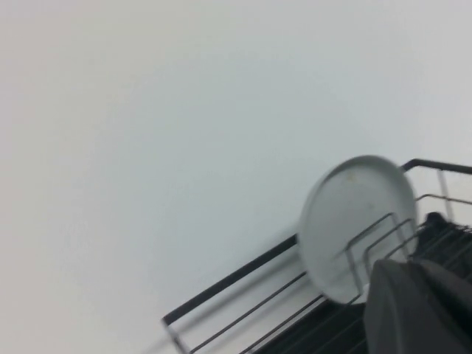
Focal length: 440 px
Query: how wide would u say the plate near (355, 213) is
In m, please.
Result: 0.175 m
